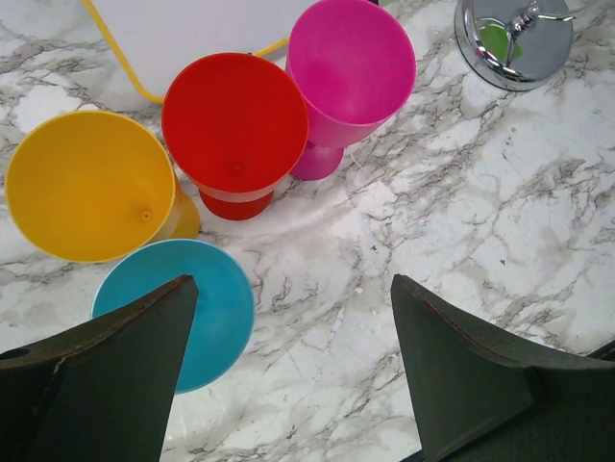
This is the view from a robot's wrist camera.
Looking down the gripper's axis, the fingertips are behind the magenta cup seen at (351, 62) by 8.0in.
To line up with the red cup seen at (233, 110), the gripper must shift left.
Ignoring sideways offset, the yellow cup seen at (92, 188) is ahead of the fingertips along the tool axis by 4.1in.
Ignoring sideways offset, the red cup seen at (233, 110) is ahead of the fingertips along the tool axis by 6.1in.
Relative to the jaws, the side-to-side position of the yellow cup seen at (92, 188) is 5.5in to the left.
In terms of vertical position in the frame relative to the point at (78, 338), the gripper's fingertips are further up.
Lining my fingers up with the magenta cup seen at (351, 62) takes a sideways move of 1.5in to the right.
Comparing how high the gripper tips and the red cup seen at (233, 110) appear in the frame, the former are lower.
